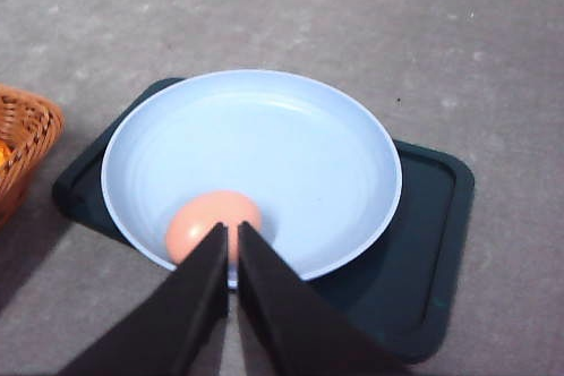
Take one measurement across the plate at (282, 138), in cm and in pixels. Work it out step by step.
Physical span ≈ 19.5 cm
Edge pixels: (103, 161), (401, 183)
Span in the image = sqrt((401 - 103)^2 + (183 - 161)^2) = 299 px
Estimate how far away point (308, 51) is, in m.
0.500
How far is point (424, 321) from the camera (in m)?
0.282
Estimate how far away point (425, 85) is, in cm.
45.4
